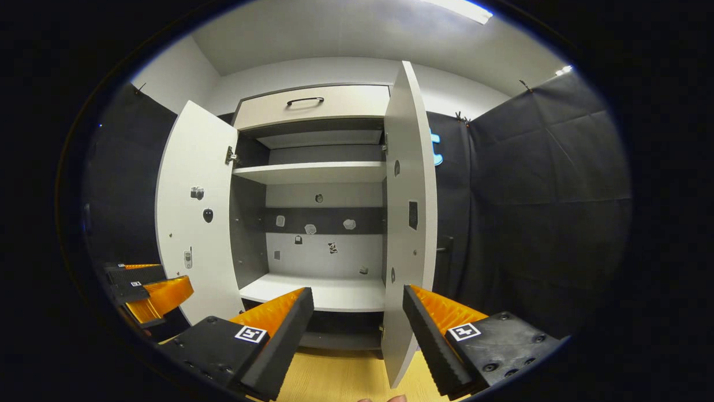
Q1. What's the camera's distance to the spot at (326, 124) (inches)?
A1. about 20.1in

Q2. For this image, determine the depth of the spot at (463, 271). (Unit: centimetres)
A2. about 84.9cm

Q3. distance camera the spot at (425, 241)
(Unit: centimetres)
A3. about 19.5cm

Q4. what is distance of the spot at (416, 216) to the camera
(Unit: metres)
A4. about 0.230m

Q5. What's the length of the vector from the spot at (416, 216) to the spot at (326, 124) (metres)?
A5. about 0.433m

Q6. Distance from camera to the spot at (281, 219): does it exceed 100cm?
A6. no

